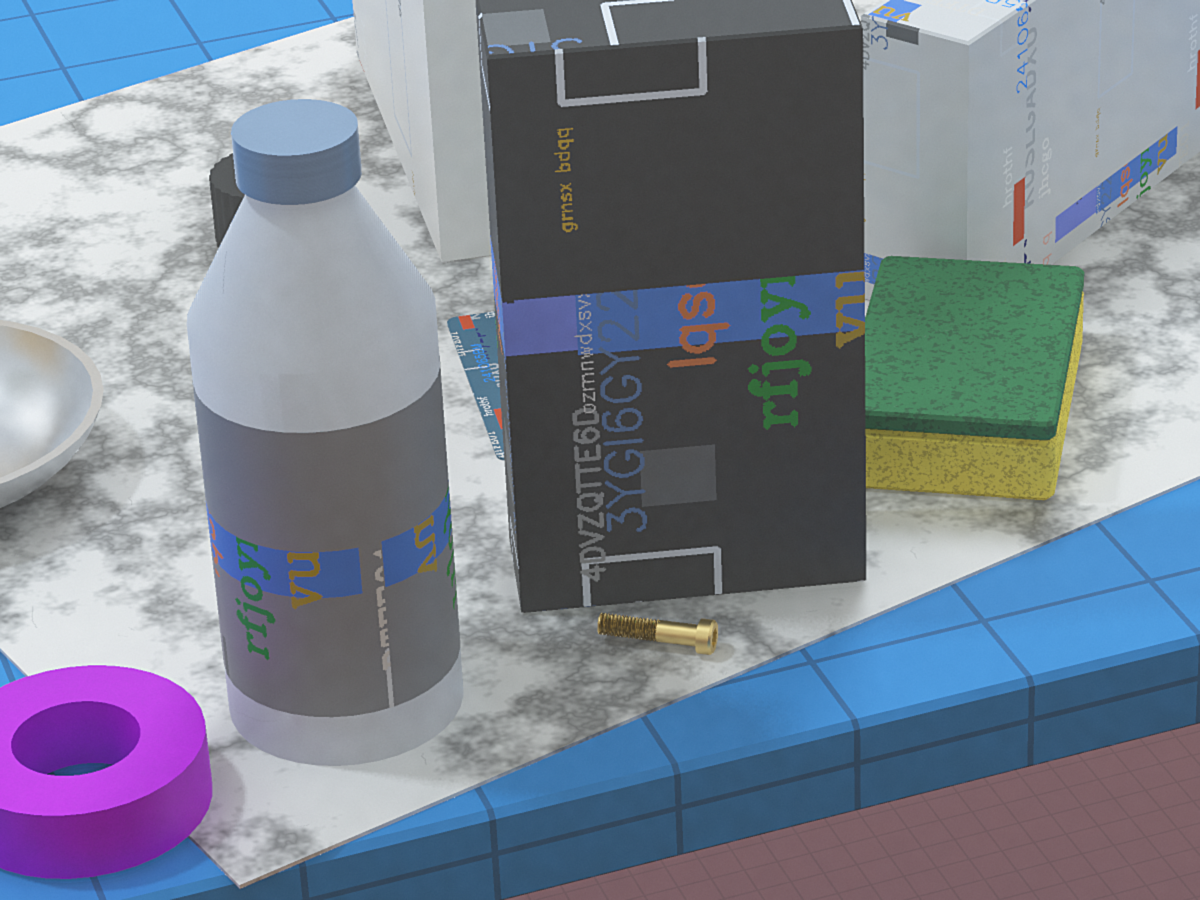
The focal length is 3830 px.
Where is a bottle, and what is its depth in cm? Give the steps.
Location: (324, 456)
Opposite edges: (294, 99), (346, 764)
Size in the image = √((346 - 294)² + (764 - 99)²) = 667 px
Real size ≈ 17.0 cm
Depth = focal length · real size / size in the image = 3830 · 17.0 / 667 = 97.6 cm
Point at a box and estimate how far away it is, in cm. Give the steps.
Location: (677, 294)
Opposite edges: (495, 306), (864, 283)
Size in the image = √((864 - 495)² + (306 - 283)²) = 370 px
Real size ≈ 9.5 cm
Depth = focal length · real size / size in the image = 3830 · 9.5 / 370 = 98.3 cm
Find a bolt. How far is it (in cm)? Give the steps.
Location: (662, 631)
Opposite edges: (598, 623), (717, 638)
Size in the image = √((717 - 598)² + (638 - 623)²) = 120 px
Real size ≈ 3.2 cm
Depth = focal length · real size / size in the image = 3830 · 3.2 / 120 = 102.1 cm
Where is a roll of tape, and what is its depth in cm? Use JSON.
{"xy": [110, 799], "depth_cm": 92.3}
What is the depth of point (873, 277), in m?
1.153
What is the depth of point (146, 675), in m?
0.968
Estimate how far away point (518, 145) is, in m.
0.949
